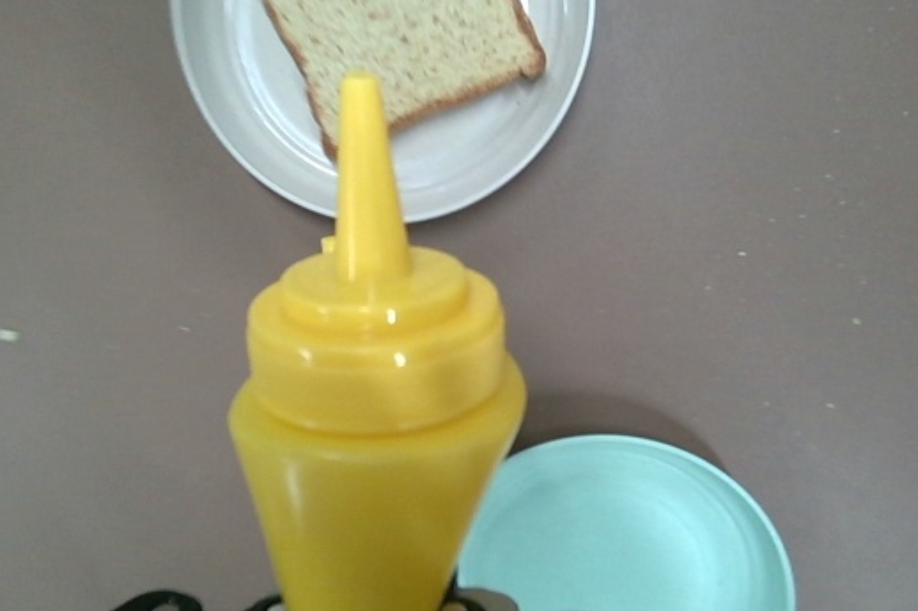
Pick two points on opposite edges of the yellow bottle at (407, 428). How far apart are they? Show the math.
Physical size ≈ 3.8 cm
Edge pixels: (249, 370), (499, 463)
Apparent size = √((499 - 249)² + (463 - 370)²) = 267 px
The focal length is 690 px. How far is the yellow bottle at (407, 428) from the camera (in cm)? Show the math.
Distance from the camera = focal length · physical size / apparent size = 690 · 3.8 / 267 = 9.8 cm
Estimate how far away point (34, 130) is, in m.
0.368
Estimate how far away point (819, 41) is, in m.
0.326
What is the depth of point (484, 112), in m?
0.340
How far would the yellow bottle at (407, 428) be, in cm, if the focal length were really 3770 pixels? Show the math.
Distance from the camera = focal length · physical size / apparent size = 3770 · 3.8 / 267 = 53.7 cm
